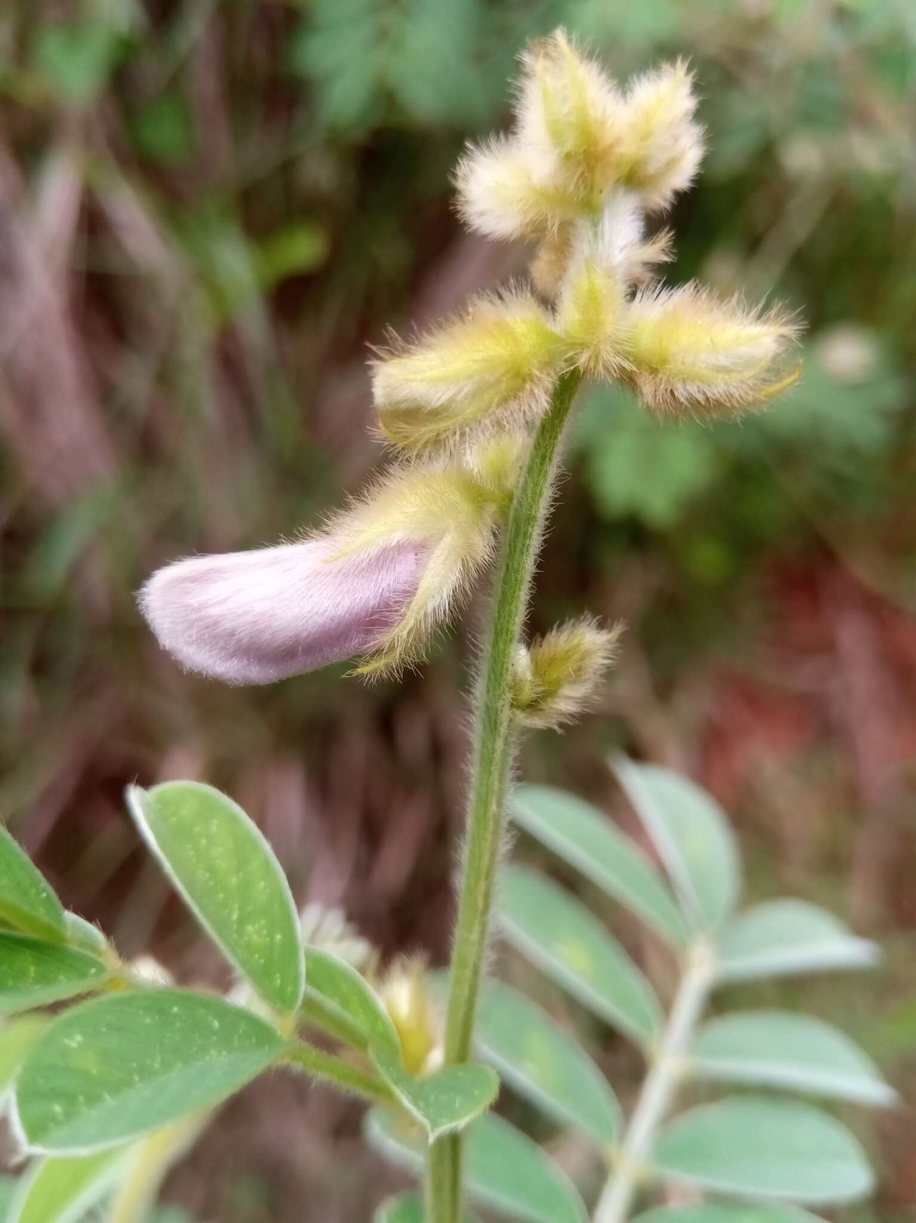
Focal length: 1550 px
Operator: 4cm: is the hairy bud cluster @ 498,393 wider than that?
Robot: No.
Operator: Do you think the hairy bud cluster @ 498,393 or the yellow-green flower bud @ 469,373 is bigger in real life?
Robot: I think the hairy bud cluster.
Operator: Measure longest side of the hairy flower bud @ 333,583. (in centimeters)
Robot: I'd say 2.6cm.
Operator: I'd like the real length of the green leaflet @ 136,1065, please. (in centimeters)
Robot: I'd guess 1.8cm.
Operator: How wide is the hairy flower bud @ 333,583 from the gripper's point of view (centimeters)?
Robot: Something like 1.0cm.
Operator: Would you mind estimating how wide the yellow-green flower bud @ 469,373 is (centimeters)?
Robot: Approximately 0.8cm.
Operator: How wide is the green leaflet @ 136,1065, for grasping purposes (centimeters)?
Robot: 0.9cm, roughly.
